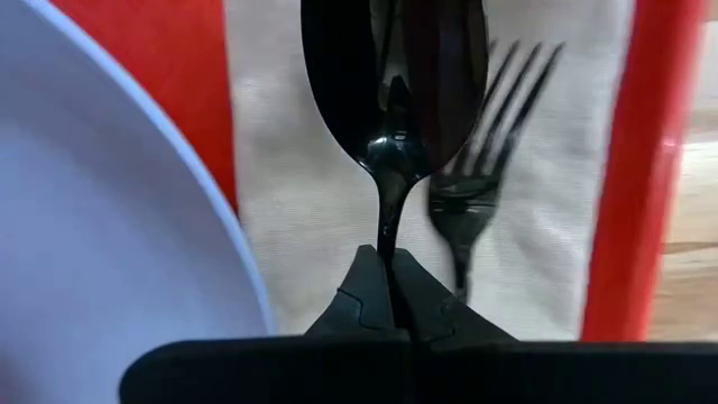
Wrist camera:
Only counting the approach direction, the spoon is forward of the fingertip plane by 0.7 centimeters.
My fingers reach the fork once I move 2.6 centimeters to the right, 1.8 centimeters up and 2.6 centimeters forward.
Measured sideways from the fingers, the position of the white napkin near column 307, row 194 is 2.8 centimeters to the left.
